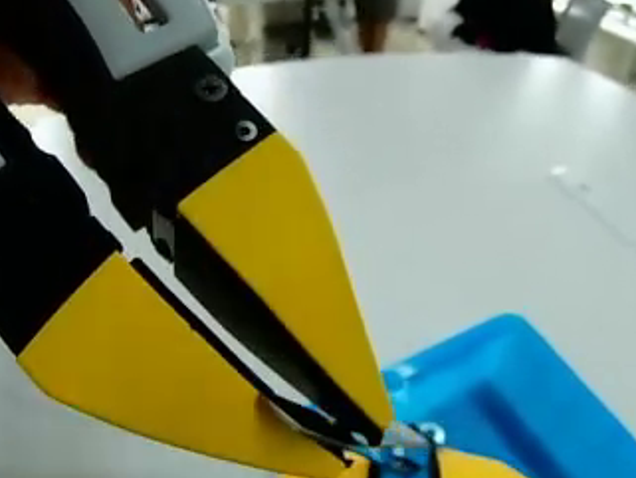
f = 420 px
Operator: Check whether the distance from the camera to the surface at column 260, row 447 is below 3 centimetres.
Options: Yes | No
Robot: No
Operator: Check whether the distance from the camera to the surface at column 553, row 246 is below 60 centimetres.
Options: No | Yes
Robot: Yes
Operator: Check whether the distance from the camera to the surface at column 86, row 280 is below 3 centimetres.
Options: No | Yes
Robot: No
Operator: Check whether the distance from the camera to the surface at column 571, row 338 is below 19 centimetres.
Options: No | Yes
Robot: No
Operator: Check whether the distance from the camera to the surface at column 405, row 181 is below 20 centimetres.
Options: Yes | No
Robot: No
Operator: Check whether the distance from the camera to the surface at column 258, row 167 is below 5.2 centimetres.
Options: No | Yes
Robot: No
